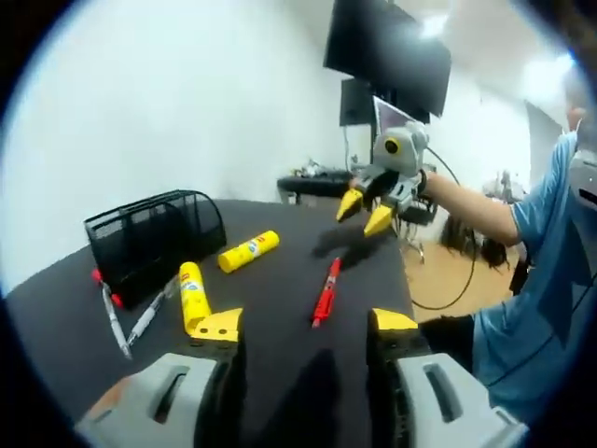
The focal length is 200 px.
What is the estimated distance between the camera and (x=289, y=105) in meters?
1.292

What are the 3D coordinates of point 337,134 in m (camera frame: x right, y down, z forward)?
(0.443, -1.108, 2.279)

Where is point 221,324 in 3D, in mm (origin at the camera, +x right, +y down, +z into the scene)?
(-41, 52, 86)

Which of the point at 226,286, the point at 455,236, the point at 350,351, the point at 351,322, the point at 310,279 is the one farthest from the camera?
the point at 455,236

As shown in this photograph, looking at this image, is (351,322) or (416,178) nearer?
(351,322)

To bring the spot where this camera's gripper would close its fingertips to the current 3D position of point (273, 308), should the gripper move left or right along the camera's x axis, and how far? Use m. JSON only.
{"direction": "left", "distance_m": 0.028}

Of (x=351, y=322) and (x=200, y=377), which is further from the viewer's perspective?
(x=351, y=322)

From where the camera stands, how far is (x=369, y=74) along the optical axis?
1.445 feet

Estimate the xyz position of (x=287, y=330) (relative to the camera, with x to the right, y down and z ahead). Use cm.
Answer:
(-1.3, 10.3, 17.0)

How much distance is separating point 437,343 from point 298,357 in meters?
0.374

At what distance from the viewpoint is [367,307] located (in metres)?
0.200

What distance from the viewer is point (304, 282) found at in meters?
0.251

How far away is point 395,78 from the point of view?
1.536 feet

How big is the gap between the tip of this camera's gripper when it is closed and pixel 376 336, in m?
0.060

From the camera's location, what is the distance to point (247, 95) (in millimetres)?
887

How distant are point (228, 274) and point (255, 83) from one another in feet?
3.639

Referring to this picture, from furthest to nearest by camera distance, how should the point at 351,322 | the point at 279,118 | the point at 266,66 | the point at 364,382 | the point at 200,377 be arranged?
the point at 279,118 → the point at 266,66 → the point at 351,322 → the point at 364,382 → the point at 200,377

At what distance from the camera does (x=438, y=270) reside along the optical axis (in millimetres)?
1463

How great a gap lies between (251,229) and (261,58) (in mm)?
1139

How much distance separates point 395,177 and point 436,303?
4.186 ft

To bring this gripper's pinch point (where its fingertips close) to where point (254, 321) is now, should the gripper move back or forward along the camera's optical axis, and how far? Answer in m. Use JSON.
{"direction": "forward", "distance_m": 0.055}

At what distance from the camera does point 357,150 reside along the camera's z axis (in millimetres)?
2281

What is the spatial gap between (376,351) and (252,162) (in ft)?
3.636

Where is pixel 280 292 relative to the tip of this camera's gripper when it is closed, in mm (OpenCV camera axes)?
(-23, 33, 104)

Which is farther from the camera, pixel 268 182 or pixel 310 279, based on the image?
pixel 268 182

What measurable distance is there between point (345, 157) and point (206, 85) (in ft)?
6.525

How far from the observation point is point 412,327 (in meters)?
0.080
